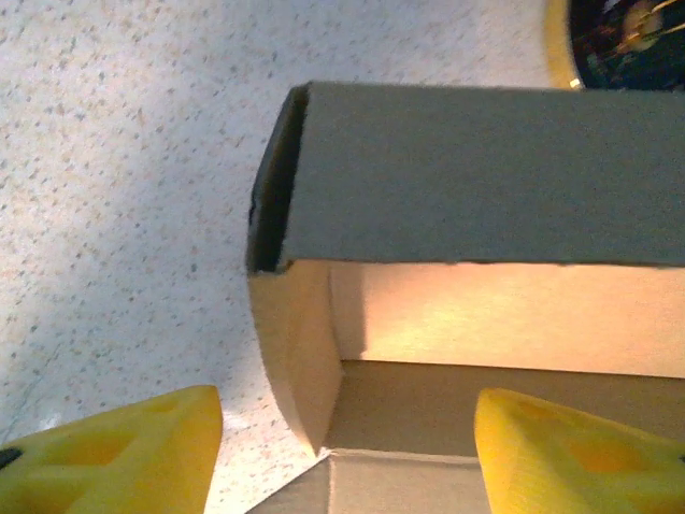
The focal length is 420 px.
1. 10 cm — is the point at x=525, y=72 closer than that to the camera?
no
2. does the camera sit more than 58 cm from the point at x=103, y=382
no
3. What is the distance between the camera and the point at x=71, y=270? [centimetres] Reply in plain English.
It's roughly 24.2 cm from the lens.
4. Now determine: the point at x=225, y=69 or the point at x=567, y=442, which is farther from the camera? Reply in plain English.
The point at x=225, y=69.
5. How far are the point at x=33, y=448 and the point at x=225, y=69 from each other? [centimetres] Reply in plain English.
The distance is about 23.6 cm.
